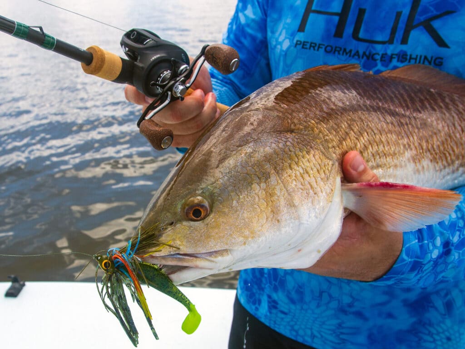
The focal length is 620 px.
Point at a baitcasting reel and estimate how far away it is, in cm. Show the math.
Location: (168, 74)
Opposite edges: (137, 125), (206, 44)
Size in the image = √((206 − 137)² + (125 − 44)²) = 106 px
Physical size ≈ 9.5 cm
Depth = focal length × physical size / size in the image = 620 × 9.5 / 106 = 55.6 cm
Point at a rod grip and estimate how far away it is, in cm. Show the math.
Location: (103, 63)
Opposite edges: (86, 50), (120, 71)
Size in the image = √((120 − 86)² + (71 − 50)²) = 40 px
Physical size ≈ 3.7 cm
Depth = focal length × physical size / size in the image = 620 × 3.7 / 40 = 57.4 cm
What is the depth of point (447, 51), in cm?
53.8
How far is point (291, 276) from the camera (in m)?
0.614
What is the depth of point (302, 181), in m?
0.476
